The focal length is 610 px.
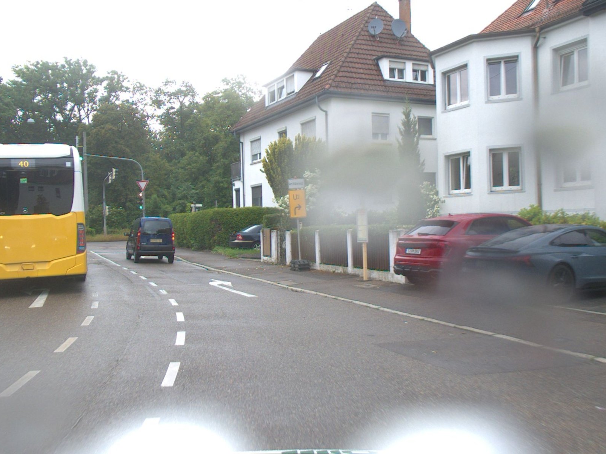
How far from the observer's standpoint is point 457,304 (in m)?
11.8

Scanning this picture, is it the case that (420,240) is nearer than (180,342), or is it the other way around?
(180,342)

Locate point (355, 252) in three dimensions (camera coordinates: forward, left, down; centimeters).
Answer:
(1791, -152, 71)

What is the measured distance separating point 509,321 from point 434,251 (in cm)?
369

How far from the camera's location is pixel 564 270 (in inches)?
443

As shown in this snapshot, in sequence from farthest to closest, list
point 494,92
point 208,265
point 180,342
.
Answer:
point 494,92 → point 208,265 → point 180,342

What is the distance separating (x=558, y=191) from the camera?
20.7m

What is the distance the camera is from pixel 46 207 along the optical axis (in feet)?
45.3

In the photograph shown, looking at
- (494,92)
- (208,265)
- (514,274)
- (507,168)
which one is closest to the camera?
(514,274)

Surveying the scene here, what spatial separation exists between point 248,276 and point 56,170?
703cm

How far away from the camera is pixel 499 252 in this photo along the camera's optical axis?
11372 millimetres

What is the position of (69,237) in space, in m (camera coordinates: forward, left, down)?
(14.00, 5.35, 0.22)

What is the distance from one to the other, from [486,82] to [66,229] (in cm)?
1511

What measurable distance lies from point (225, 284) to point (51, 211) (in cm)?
481

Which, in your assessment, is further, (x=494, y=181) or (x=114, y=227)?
(x=114, y=227)

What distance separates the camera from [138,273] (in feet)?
64.4

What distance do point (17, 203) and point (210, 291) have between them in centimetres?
472

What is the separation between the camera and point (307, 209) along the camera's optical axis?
20.5 m

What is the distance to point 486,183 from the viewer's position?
21839 mm

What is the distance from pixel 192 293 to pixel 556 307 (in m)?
7.70

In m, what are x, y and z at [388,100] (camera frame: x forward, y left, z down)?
(31.70, -4.41, -6.24)

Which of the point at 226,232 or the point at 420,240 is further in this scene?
the point at 226,232

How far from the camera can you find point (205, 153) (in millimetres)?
78577
